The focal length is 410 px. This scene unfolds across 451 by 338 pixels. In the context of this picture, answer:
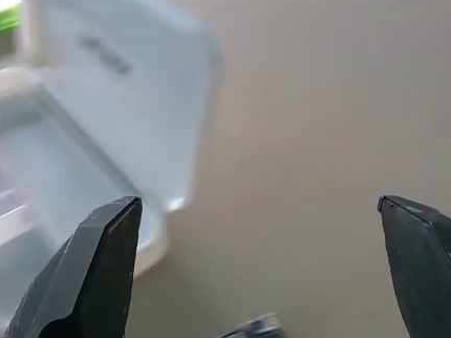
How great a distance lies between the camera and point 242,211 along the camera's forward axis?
228 millimetres

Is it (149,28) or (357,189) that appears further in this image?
(357,189)

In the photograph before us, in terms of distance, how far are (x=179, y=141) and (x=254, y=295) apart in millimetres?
79

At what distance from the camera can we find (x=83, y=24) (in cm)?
22.6

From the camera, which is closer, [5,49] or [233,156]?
[233,156]

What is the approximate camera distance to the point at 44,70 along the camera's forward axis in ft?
0.952

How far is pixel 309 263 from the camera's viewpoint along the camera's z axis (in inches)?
7.92

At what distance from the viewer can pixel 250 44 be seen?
358 mm

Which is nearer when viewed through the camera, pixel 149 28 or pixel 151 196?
pixel 149 28

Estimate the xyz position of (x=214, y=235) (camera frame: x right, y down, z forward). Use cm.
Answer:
(-0.6, 3.5, 21.6)

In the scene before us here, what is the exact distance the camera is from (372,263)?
0.657ft

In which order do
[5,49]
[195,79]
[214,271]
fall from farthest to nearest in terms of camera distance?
[5,49]
[214,271]
[195,79]

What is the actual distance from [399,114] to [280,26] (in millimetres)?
151

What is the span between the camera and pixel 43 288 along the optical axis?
0.267ft

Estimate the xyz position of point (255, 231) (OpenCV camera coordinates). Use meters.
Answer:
(0.016, 0.033, 0.217)

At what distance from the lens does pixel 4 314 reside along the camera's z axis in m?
0.181

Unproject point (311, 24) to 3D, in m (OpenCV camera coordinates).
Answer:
(0.080, -0.132, 0.384)

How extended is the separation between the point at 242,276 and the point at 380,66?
0.221 m

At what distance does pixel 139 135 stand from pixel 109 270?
126 mm

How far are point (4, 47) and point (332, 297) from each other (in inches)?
13.35

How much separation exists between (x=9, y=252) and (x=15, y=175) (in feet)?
0.184

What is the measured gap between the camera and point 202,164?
0.256 metres

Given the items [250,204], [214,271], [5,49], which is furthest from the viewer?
[5,49]
